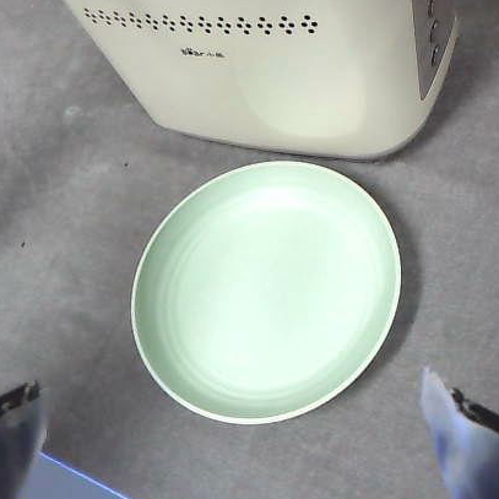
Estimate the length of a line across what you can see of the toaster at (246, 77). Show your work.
Actual size ≈ 23.6 cm
Edges: (121, 77), (444, 77)
Size in pixels = 444 - 121 = 323 px
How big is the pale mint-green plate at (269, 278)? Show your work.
Actual size ≈ 19.7 cm
Edges: (167, 391), (365, 192)
Size in pixels = √((365 - 167)² + (391 - 192)²) = 281 px
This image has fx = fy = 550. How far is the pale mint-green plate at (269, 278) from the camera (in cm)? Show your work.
Depth = focal length × actual size / size in pixels = 550 × 19.7 / 281 = 38.6 cm
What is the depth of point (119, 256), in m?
0.469
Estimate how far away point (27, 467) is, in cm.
11.9
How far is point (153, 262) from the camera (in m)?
0.427
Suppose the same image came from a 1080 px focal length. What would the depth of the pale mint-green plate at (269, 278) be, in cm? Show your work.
Depth = focal length × actual size / size in pixels = 1080 × 19.7 / 281 = 75.7 cm
